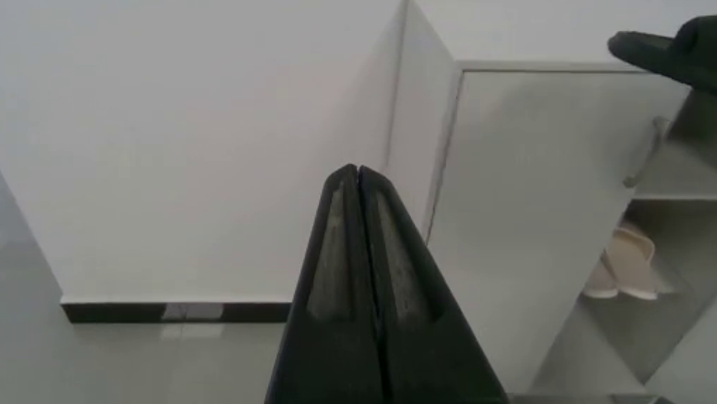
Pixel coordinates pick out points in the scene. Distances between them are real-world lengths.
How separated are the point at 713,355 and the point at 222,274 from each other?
840mm

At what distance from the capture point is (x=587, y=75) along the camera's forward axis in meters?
0.456

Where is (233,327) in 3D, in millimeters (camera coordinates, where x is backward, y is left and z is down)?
(-992, 275, 274)

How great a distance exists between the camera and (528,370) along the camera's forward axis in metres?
0.772

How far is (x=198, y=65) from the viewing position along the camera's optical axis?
0.643m

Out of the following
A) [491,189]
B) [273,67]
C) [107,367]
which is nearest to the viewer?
[491,189]

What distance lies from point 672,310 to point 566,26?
52.9cm

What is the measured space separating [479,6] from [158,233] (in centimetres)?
65.1

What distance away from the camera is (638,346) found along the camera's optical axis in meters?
0.860

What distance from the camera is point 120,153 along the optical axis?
0.713 m

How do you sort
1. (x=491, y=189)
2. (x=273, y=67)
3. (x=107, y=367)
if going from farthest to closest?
(x=107, y=367), (x=273, y=67), (x=491, y=189)

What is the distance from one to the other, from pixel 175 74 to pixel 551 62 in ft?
1.608

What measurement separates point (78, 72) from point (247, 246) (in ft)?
1.356

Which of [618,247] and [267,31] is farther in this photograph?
[618,247]

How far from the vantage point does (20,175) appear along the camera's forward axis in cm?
71.5

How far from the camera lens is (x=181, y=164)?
741 mm

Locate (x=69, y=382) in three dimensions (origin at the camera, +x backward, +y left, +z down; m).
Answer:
(-0.859, 0.569, 0.355)

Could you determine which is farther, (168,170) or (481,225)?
(168,170)

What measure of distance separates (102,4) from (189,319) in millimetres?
659

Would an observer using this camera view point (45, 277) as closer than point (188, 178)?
No

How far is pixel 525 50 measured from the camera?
0.462 meters

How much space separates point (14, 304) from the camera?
969 millimetres

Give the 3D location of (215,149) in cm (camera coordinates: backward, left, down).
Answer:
(-73.2, 23.3, -8.6)
